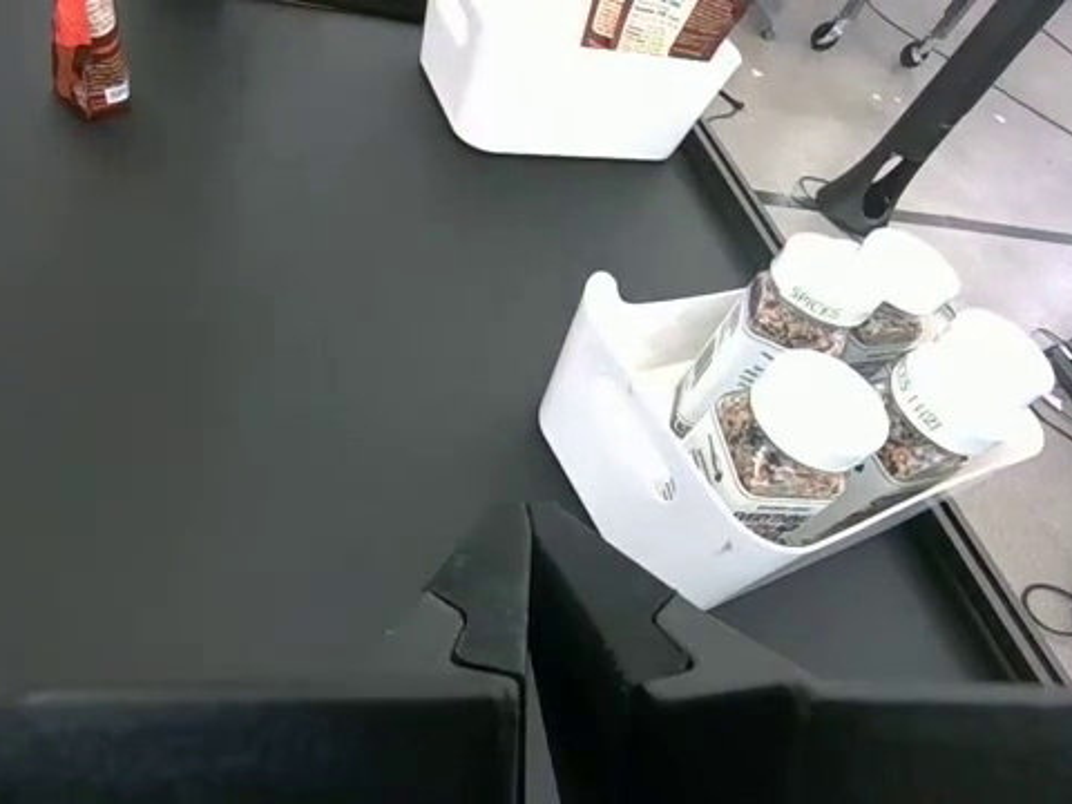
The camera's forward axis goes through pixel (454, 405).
How many m is the jar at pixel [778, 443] from the camera along each axis? The axes are x right, y down, z forward; give signed x, y, z. Answer: (0.110, 0.013, 0.247)
Could you estimate the x, y, z coordinates of the white lid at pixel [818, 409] relative to the camera? I'd like them in m, and the axes are x right, y down, z forward. Answer: (0.125, 0.001, 0.249)
